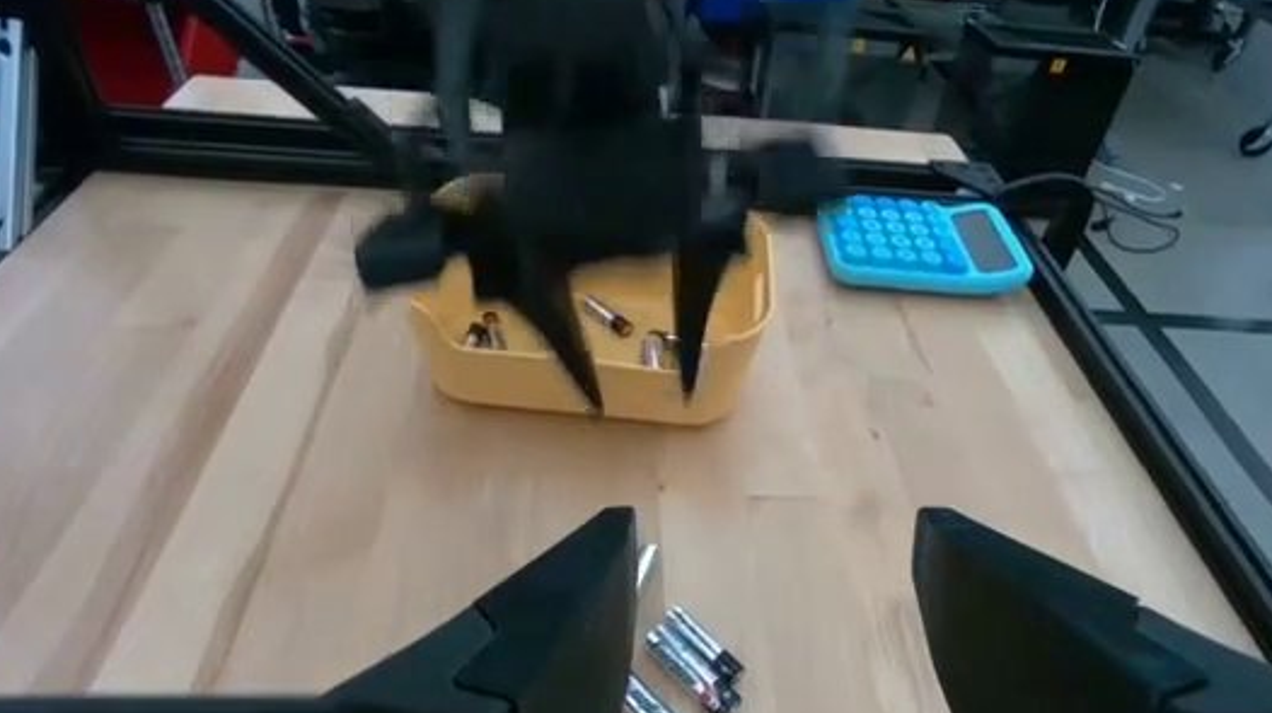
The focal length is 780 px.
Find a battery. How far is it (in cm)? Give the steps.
Location: (719, 661)
Edges: (667, 611), (739, 679)
Span in pixels = √((739 - 667)² + (679 - 611)²) = 99 px
Real span ≈ 4.6 cm
Distance from the camera = focal length · real span / span in pixels = 780 · 4.6 / 99 = 36.2 cm
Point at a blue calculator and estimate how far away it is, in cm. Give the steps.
Location: (903, 242)
Edges: (821, 238), (1027, 253)
Span in pixels = √((1027 - 821)² + (253 - 238)²) = 207 px
Real span ≈ 16.4 cm
Distance from the camera = focal length · real span / span in pixels = 780 · 16.4 / 207 = 61.8 cm
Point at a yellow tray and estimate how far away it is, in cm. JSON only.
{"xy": [511, 378], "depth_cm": 43.5}
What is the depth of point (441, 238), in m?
0.29
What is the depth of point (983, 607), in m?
0.08
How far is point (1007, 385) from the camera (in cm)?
53.0
